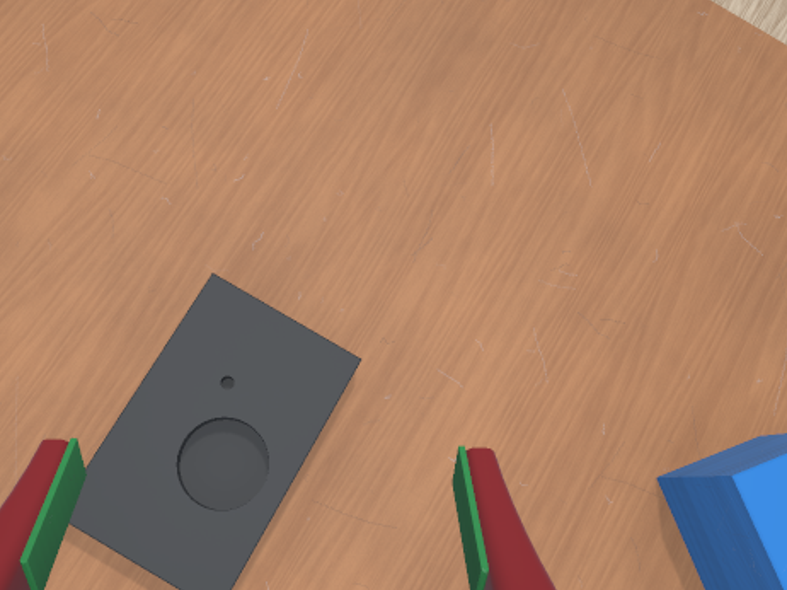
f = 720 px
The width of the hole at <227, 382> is 0.4 centimetres.
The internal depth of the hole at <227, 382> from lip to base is 0.6 centimetres.
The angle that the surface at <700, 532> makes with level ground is 90°.
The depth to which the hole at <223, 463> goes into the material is 0.9 centimetres.
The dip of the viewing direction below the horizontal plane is 72°.
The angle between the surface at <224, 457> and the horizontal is 0°.
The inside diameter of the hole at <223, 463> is 2.7 centimetres.
